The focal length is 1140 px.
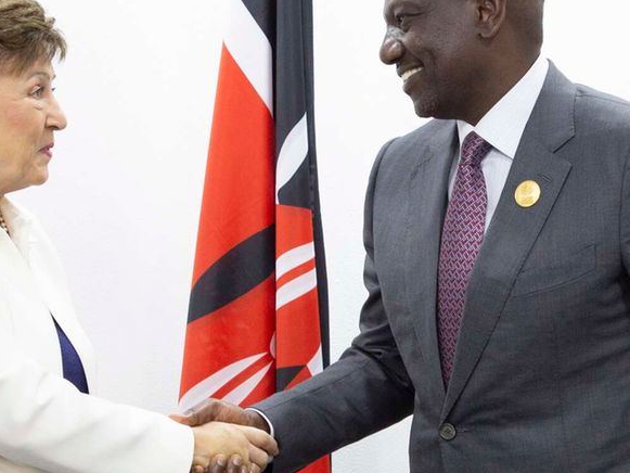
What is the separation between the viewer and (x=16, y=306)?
1.93m

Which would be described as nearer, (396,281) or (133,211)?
(396,281)

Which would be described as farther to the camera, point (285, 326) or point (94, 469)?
point (285, 326)

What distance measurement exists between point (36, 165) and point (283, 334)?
3.33 ft

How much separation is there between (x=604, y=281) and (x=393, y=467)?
1.91m

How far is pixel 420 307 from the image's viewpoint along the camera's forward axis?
1899 millimetres

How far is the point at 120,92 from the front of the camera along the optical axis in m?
3.37

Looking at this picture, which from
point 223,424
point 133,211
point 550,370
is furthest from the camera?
point 133,211

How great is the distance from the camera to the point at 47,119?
202 centimetres

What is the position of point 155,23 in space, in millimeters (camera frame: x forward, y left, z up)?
(3409, 479, 641)

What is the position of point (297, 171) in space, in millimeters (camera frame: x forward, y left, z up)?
(2881, 44, 163)

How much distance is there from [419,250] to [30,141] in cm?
70

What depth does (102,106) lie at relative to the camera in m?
3.36

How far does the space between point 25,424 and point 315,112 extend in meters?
1.71

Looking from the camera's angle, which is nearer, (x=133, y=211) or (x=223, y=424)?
(x=223, y=424)

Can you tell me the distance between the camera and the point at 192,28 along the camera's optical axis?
3.43m

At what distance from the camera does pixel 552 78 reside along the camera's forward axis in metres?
1.91

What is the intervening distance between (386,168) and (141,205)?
1.40 m

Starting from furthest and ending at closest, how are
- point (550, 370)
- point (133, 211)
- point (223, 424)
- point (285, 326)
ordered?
point (133, 211), point (285, 326), point (223, 424), point (550, 370)

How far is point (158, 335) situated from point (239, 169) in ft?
2.48

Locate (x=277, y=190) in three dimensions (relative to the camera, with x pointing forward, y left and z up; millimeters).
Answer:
(2875, 96, 116)

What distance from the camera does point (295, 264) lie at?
285cm

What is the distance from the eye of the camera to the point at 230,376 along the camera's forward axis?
290 cm
